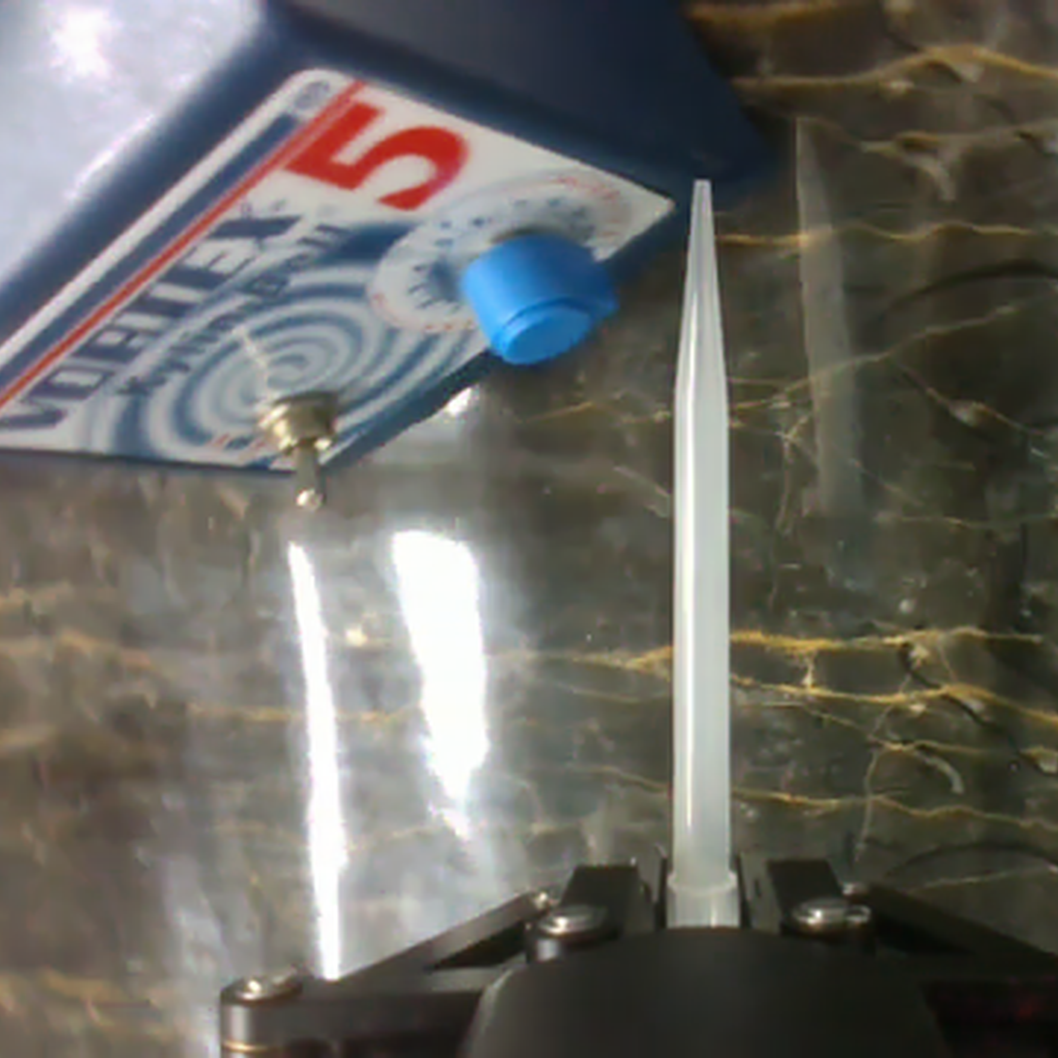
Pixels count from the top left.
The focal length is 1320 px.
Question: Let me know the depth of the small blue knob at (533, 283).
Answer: I'd estimate 227 millimetres.

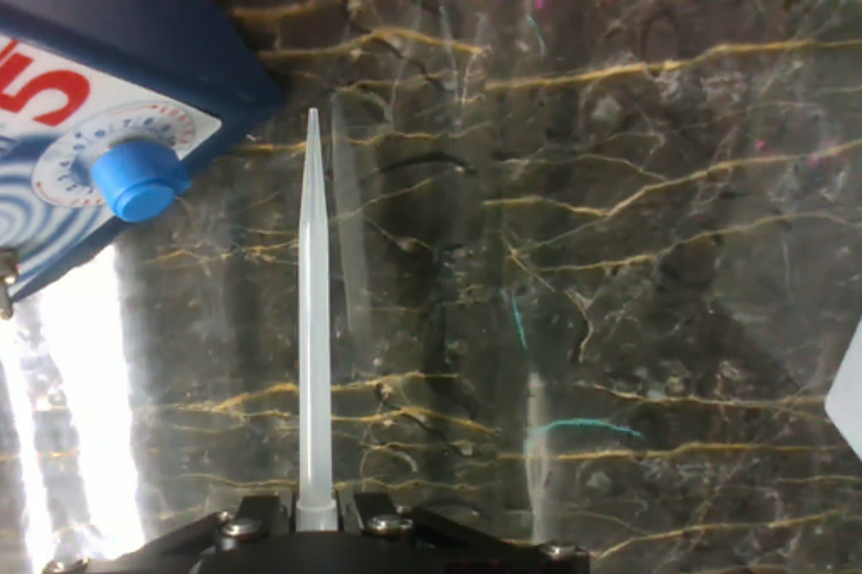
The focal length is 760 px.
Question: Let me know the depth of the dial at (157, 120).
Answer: I'd estimate 216 millimetres.

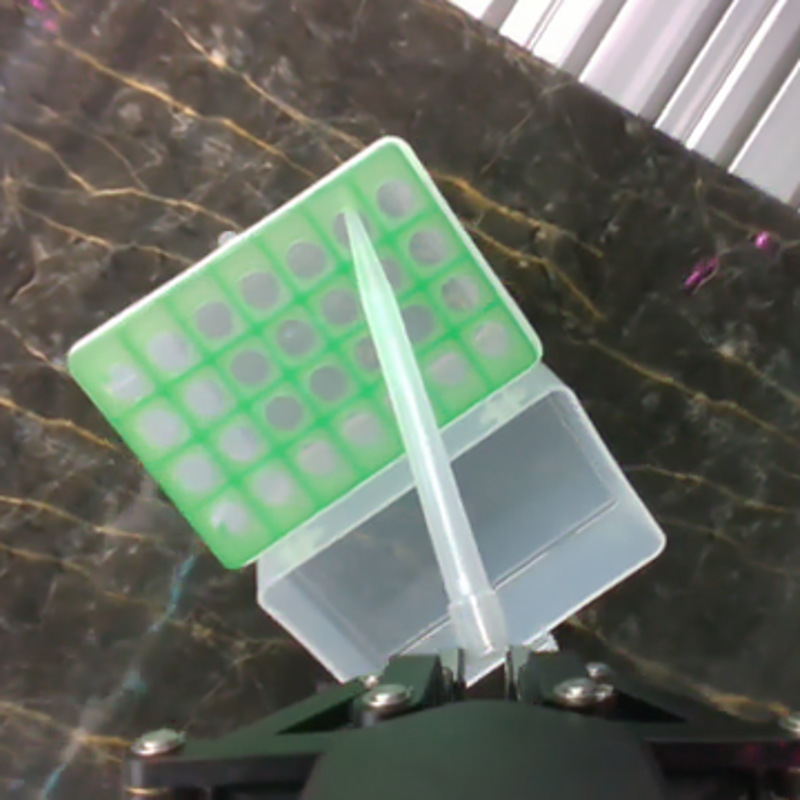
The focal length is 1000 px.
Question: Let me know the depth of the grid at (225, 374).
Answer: I'd estimate 310 millimetres.

